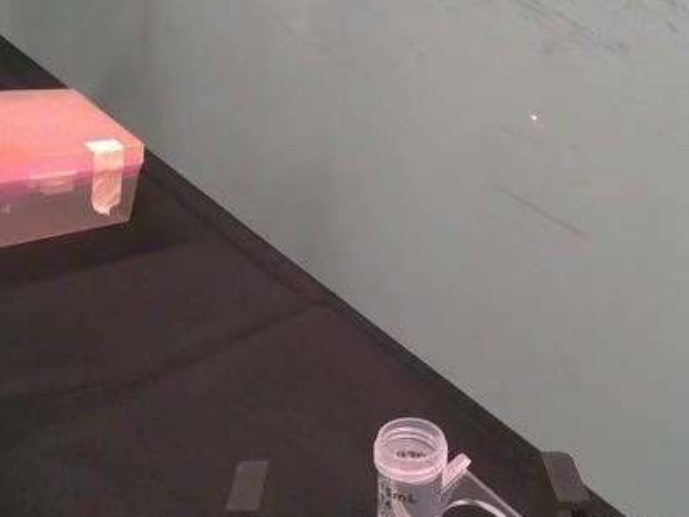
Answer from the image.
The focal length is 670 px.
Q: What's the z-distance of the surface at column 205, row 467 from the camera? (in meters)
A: 0.292 m
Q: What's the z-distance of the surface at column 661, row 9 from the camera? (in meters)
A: 0.571 m
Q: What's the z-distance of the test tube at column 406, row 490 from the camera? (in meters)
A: 0.162 m
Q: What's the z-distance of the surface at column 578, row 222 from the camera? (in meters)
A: 0.672 m
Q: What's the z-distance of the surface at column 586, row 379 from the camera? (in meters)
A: 0.716 m
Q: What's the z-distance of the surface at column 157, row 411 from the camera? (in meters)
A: 0.311 m
